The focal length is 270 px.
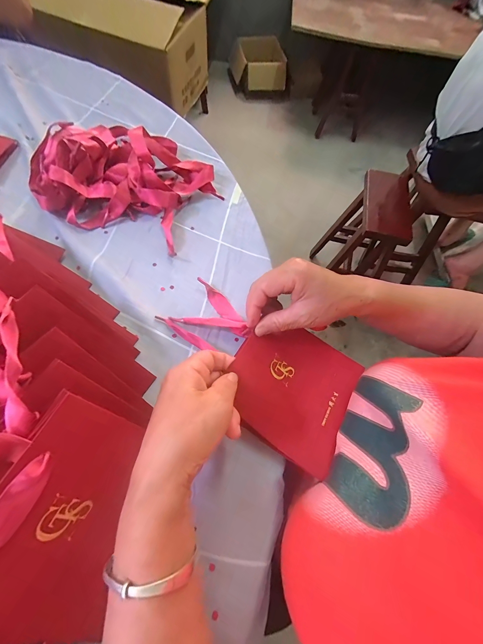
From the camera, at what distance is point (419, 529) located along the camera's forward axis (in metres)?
0.16

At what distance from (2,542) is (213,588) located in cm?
16.3

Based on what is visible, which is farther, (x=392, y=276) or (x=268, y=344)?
(x=392, y=276)

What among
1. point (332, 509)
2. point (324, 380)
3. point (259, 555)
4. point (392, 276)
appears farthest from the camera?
point (392, 276)

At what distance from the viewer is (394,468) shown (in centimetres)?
19.8

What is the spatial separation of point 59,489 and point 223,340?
19.2cm

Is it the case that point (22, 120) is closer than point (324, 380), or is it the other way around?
point (324, 380)

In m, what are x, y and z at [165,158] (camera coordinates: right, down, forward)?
(-0.120, -0.258, 0.420)

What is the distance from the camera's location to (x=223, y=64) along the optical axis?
213.8 centimetres

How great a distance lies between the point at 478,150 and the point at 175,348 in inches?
41.08

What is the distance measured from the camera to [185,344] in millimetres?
310

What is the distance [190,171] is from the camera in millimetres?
423

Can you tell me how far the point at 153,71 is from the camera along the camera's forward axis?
985 mm

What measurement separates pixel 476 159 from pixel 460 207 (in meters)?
0.14

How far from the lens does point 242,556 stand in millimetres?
230

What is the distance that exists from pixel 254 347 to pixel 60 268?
0.800 ft

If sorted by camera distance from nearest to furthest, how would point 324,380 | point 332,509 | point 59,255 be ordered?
point 332,509 < point 324,380 < point 59,255

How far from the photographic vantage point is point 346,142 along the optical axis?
2.06 meters

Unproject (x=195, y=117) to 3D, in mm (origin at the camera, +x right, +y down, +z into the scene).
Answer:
(-385, -1716, 2240)

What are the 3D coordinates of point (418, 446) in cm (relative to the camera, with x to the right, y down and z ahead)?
(12.6, 8.8, 19.0)

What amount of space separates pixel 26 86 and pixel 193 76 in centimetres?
78.8

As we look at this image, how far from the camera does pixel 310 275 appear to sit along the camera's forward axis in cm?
25.8

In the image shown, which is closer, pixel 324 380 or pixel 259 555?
pixel 259 555
